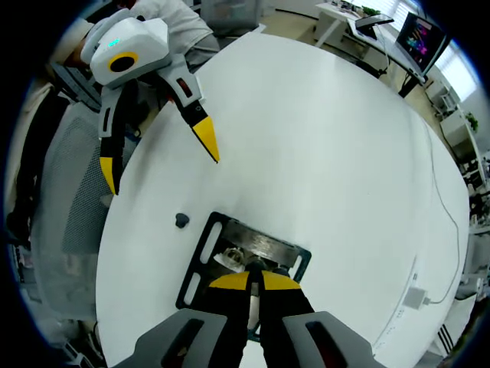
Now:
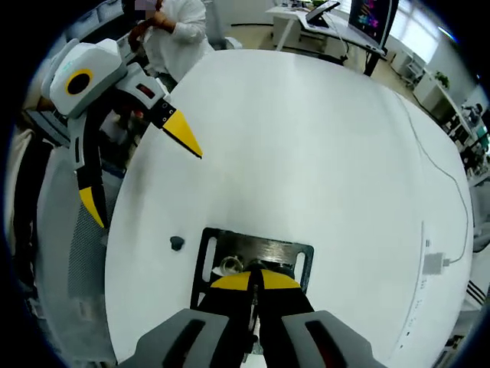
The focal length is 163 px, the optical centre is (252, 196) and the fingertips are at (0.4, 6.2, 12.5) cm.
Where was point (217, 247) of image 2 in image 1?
[220, 232]
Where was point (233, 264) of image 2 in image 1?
[235, 254]
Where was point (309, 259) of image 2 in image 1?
[305, 263]
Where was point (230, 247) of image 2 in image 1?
[234, 237]
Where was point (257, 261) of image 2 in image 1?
[257, 257]
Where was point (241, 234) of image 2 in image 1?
[246, 226]
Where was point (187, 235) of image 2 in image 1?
[193, 214]
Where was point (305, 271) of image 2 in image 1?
[299, 273]
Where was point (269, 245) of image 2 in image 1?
[271, 243]
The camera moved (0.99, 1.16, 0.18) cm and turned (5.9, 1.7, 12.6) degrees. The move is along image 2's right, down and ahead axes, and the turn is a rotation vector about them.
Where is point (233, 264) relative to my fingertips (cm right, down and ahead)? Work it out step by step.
Match in image 1: (235, 254)
Lens distortion: small
Corrected for the turn = (235, 254) rotated by (-5.9, -1.7, -12.6) degrees = (245, 277)
Shift in y = 277 - 264 = 13 px
Pixels from centre = 277 - 196 = 81 px
Depth = (focal length * move down - pixels from centre * move ahead) / shift = (163 * 1.16 - 81 * 0.18) / 13 = (189.08 - 14.58) / 13 = 174.5 / 13 = 13.4 cm
Right of the camera: about -1.6 cm
Down from the camera: about 6.0 cm
From the fingertips = (right, down, depth) - fingertips = (-1.6, 6.0, 13.4) - (0.4, 6.2, 12.5) = (-2.0, -0.2, 0.9) cm
Between the fingers? maybe
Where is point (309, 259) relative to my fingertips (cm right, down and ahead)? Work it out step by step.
Match in image 1: (305, 263)
Lens distortion: small
Corrected for the turn = (305, 263) rotated by (-5.9, -1.7, -12.6) degrees = (318, 269)
Shift in y = 269 - 259 = 10 px
Pixels from centre = 269 - 196 = 73 px
Depth = (focal length * move down - pixels from centre * move ahead) / shift = (163 * 1.16 - 73 * 0.18) / 10 = (189.08 - 13.14) / 10 = 175.94 / 10 = 17.6 cm
Right of the camera: about 6.9 cm
Down from the camera: about 7.6 cm
From the fingertips = (right, down, depth) - fingertips = (6.9, 7.6, 17.6) - (0.4, 6.2, 12.5) = (6.5, 1.4, 5.1) cm
Between the fingers? no
